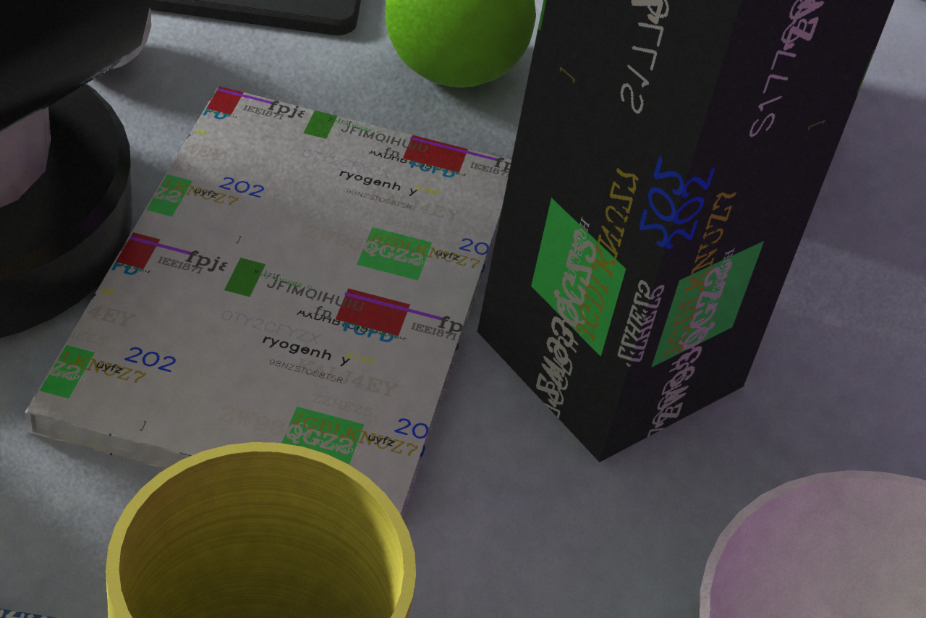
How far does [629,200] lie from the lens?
46.7cm

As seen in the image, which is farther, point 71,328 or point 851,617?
point 71,328

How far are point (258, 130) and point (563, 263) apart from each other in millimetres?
169

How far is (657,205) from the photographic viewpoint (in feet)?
1.499

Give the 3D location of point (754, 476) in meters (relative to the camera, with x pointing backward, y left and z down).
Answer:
(-0.539, -0.102, 0.058)

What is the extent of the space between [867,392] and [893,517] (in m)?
0.087

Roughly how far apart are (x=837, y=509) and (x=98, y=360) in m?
0.249

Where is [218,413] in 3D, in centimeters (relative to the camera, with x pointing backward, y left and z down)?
(-51.3, 8.1, 3.5)

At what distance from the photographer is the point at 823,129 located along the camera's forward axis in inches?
18.65

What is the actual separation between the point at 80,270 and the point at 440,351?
0.129 meters

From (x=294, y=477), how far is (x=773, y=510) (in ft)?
0.542

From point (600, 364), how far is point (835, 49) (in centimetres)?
13.0

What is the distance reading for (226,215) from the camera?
0.581 m

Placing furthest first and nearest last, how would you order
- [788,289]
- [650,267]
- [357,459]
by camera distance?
[788,289], [357,459], [650,267]

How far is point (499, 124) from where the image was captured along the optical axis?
659 mm

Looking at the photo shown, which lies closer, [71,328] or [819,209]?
[71,328]

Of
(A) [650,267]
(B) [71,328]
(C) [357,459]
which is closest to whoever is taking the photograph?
(A) [650,267]

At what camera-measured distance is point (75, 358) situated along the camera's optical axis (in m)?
0.521

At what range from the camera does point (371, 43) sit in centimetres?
68.7

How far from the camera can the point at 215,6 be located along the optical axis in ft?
2.229

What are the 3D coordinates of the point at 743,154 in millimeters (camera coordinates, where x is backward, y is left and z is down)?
(-453, -82, -45)

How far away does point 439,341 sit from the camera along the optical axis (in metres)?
0.549
